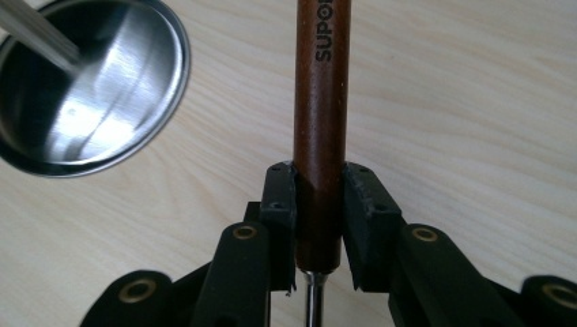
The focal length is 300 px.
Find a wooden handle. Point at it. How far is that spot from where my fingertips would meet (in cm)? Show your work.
Where the fingertips would meet: at (311, 180), depth: about 11.2 cm
Wooden handle: at (323, 18), depth: about 8.4 cm
Forward = object depth - fingertip depth = 8.4 - 11.2 = -2.8 cm
Right of the fingertips: about 0.1 cm
Down from the fingertips: about -4.8 cm
Total distance = sqrt(forward^2 + right^2 + down^2) = sqrt((-2.8)^2 + 0.1^2 + (-4.8)^2) = 5.6 cm
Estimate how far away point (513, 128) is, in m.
0.170
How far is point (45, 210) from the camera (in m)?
0.182
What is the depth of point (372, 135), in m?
0.177
